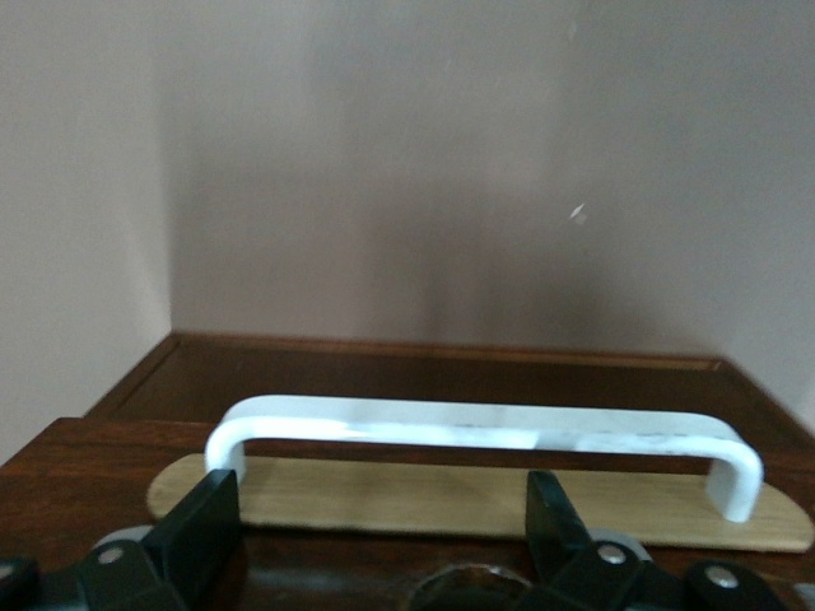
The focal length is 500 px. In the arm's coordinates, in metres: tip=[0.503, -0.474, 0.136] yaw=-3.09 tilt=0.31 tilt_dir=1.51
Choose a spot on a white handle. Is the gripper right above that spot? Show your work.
White handle: pixel (484, 427)
Where the gripper would land: (380, 497)
Offset right in the image ≈ 0.032 m
Offset up in the image ≈ 0.037 m
Image right, in the arm's axes = (cos(yaw), sin(yaw)) = (cos(-3.09), sin(-3.09)) = (-0.999, -0.052)
Image up, in the arm's axes = (-sin(yaw), cos(yaw)) = (0.052, -0.999)
Move = offset right × image right + offset up × image up = 0.032 × (-0.999, -0.052) + 0.037 × (0.052, -0.999) = (-0.030, -0.039) m
Target = tip + move = (0.503, -0.474) + (-0.030, -0.039) = (0.473, -0.513) m
Distance to move = √((-0.030)² + (-0.039)²) = 0.049 m
Lined up (within 0.02 m)? 0.049 ≥ 0.02, so no
